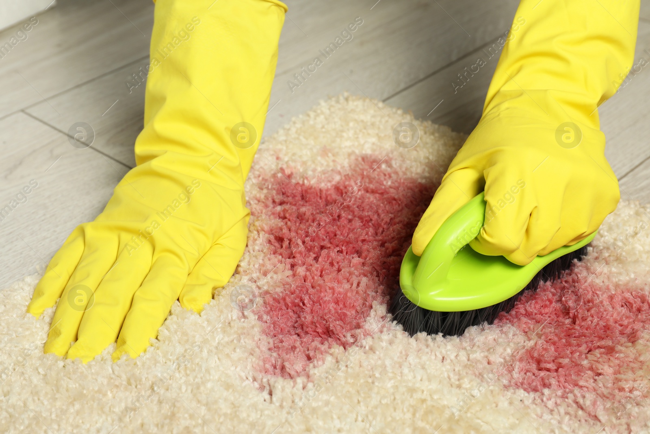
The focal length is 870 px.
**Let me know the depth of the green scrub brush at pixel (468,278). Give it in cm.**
~59.7 centimetres

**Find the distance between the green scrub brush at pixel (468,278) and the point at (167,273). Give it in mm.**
~212 millimetres

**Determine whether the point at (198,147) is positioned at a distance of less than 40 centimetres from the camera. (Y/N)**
N

